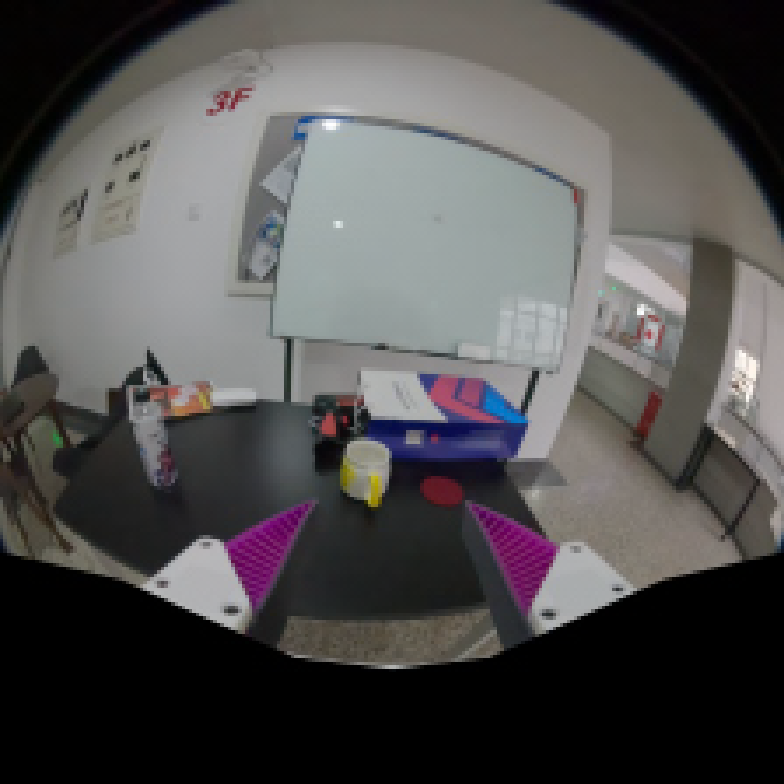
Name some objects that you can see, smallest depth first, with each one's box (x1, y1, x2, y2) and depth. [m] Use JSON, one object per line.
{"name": "white cylinder", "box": [133, 402, 178, 490], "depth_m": 0.376}
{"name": "yellow and white mug", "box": [340, 441, 392, 508], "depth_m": 0.506}
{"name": "red round coaster", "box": [420, 476, 466, 508], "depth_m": 0.593}
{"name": "blue cardboard box", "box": [368, 371, 528, 462], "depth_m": 0.671}
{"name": "white paper sheet", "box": [360, 371, 444, 424], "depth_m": 0.794}
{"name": "whiteboard", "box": [270, 119, 578, 371], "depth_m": 0.988}
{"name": "white paper sheet", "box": [259, 147, 301, 203], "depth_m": 1.129}
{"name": "gray bulletin board", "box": [228, 112, 312, 298], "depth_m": 1.261}
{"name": "white paper sheet", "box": [248, 238, 280, 280], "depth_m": 1.288}
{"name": "red fire extinguisher box", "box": [637, 392, 662, 438], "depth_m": 2.800}

